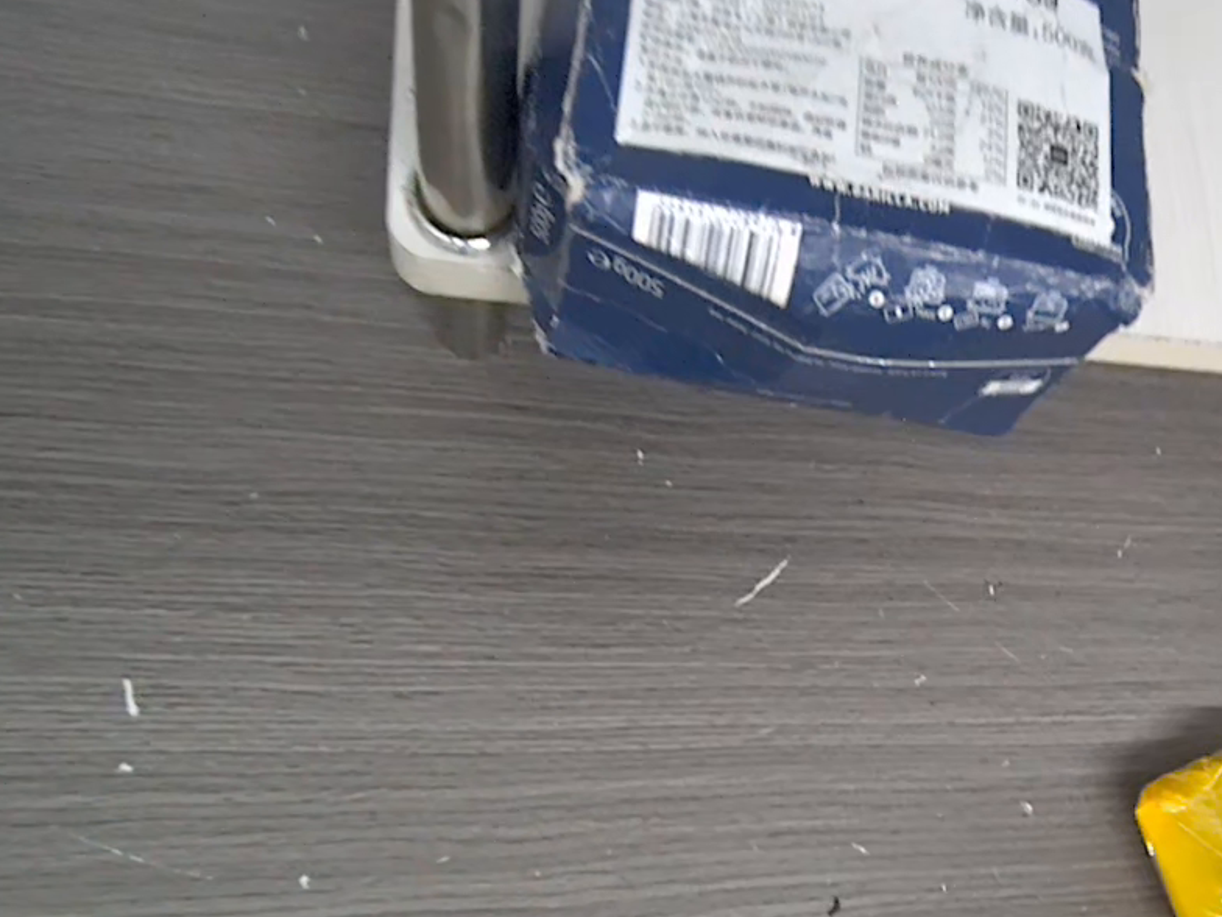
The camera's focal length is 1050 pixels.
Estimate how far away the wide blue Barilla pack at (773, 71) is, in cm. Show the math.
Real size ≈ 14.8 cm
Edges: (527, 71), (1137, 71)
Apparent size = 1137 - 527 = 610 px
Depth = focal length · real size / apparent size = 1050 · 14.8 / 610 = 25.5 cm
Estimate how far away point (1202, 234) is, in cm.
35.1
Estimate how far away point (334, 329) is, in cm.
33.2
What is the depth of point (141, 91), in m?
0.334
